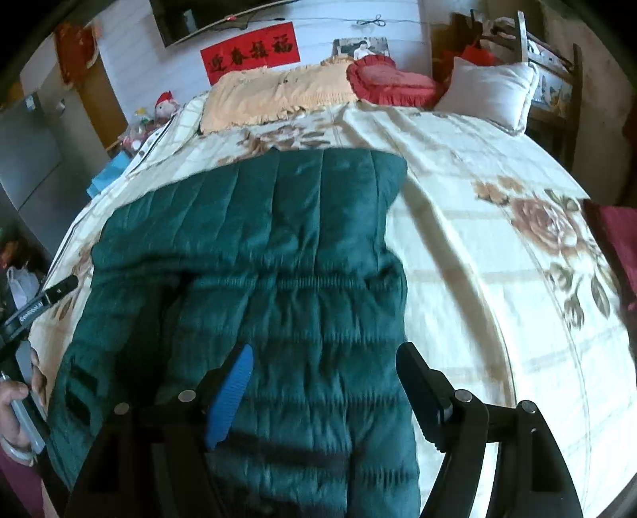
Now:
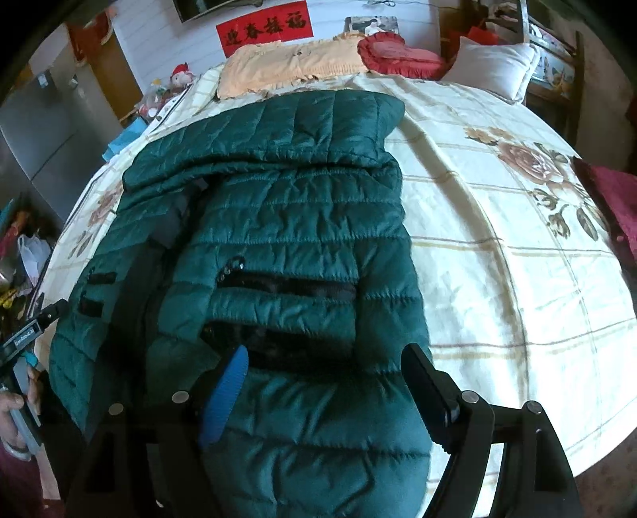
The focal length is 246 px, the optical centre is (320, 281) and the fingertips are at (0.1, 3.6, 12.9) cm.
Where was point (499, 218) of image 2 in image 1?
[513, 325]
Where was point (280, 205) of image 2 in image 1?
[259, 340]
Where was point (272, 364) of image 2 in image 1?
out of view
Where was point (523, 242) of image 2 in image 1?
[535, 353]
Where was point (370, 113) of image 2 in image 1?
[367, 194]
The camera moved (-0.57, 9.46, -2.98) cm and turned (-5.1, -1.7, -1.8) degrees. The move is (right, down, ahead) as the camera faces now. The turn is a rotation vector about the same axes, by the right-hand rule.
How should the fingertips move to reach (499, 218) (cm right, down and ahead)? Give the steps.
Same point in image 1: (513, 325)
Lens distortion: too large to triangulate
Depth by eye ≈ 19.7 cm
Right of the camera ≈ 18.4 cm
Down from the camera ≈ -6.5 cm
From the fingertips = (right, down, depth) − fingertips = (18.4, -6.5, 19.7) − (0.1, 3.6, 12.9) = (18.3, -10.1, 6.8) cm
Would the fingertips close on that exact spot? no
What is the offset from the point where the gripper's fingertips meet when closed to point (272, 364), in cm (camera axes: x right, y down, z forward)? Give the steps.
Same point in image 1: out of view, so can't triangulate
Depth by eye ≈ 14.2 cm
Right of the camera ≈ -2.9 cm
Down from the camera ≈ 5.0 cm
From the fingertips = (right, down, depth) − fingertips = (-2.9, 5.0, 14.2) − (0.1, 3.6, 12.9) = (-3.0, 1.4, 1.3) cm
Would the fingertips close on that exact spot? maybe
